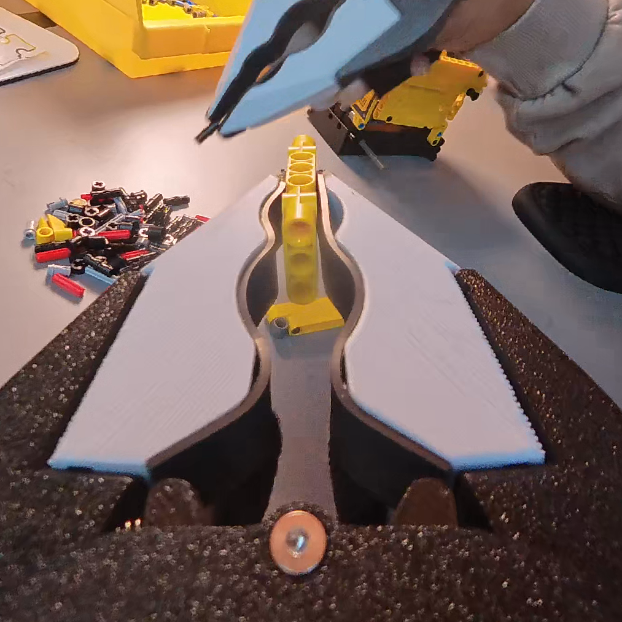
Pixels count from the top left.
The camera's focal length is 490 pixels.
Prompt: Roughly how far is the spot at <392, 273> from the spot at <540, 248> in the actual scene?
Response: 13.6 inches

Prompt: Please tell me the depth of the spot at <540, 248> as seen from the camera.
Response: 15.5 inches

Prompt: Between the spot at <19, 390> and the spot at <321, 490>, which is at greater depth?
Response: The spot at <321, 490>

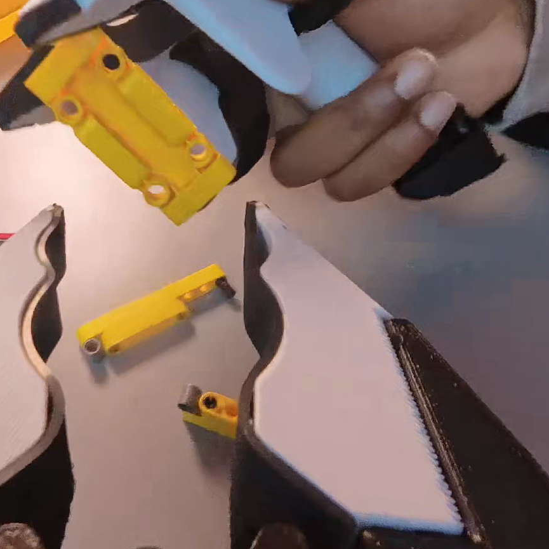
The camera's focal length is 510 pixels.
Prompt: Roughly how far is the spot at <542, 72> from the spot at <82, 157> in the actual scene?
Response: 8.7 inches

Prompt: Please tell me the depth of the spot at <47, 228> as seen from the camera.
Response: 4.4 inches

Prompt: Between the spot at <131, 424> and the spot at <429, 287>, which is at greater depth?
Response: The spot at <429, 287>

